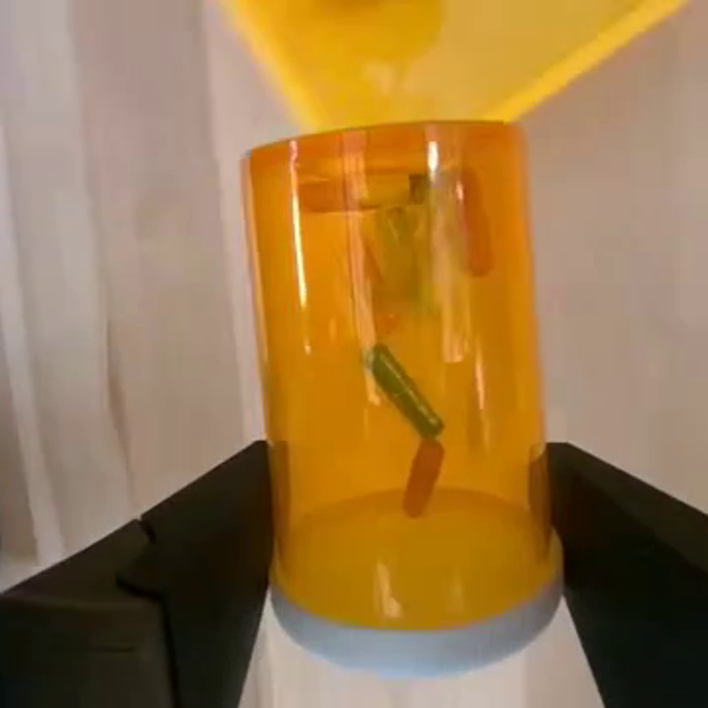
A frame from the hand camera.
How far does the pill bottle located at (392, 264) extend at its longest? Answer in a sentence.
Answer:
Based on the photo, the length of the pill bottle located at (392, 264) is estimated at 67 mm.
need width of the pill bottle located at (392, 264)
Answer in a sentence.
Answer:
A gripper closing on the pill bottle located at (392, 264) needs an opening of about 39 mm.
